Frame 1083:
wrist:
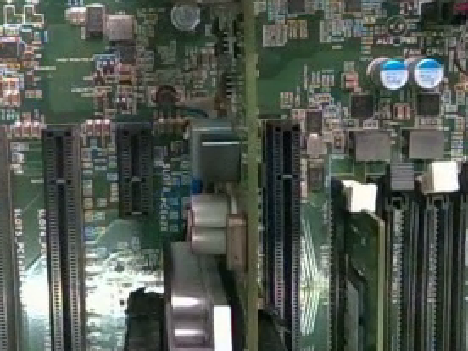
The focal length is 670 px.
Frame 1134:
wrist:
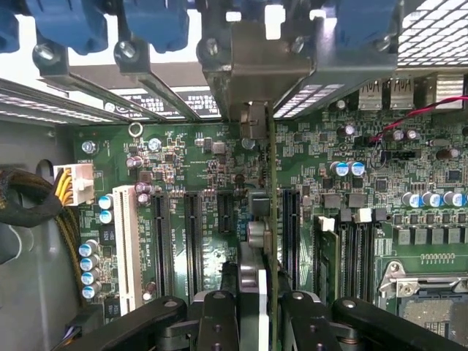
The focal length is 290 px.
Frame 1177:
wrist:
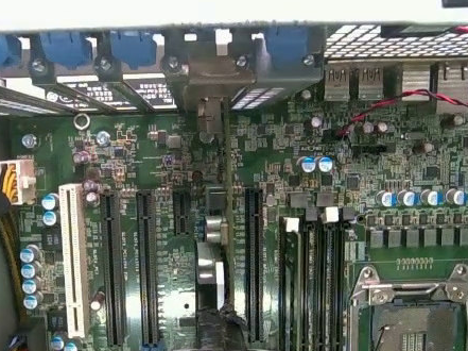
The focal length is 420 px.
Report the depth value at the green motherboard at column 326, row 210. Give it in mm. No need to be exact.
approximately 227 mm
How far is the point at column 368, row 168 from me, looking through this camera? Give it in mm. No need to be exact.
approximately 246 mm
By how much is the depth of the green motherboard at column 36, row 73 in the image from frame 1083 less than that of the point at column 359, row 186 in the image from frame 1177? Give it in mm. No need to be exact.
66 mm
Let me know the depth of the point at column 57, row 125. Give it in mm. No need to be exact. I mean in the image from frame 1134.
approximately 165 mm
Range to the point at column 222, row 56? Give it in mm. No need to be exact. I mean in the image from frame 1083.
approximately 185 mm
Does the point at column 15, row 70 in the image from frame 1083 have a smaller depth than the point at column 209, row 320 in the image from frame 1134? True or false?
false
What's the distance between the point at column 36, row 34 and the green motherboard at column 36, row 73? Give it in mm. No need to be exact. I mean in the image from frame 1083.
approximately 11 mm
